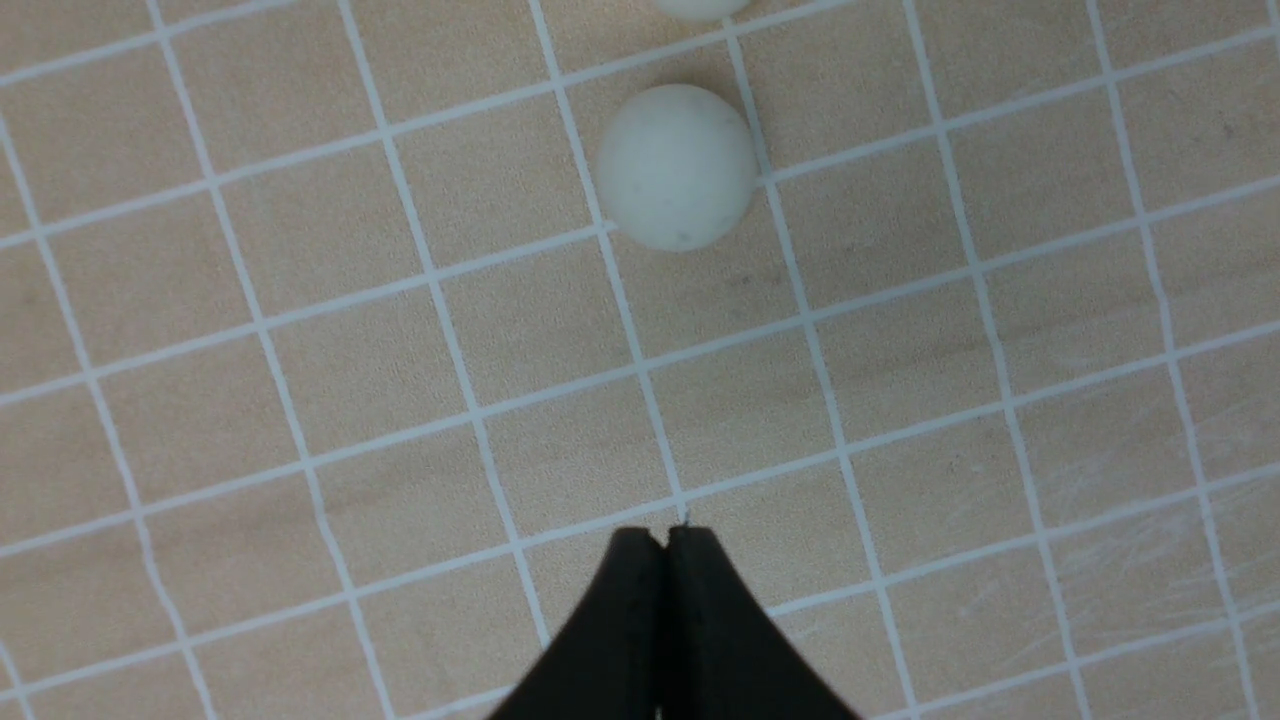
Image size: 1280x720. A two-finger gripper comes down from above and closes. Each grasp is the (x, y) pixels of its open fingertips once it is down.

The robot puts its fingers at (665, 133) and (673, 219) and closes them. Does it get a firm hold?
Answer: No

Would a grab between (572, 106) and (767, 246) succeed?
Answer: Yes

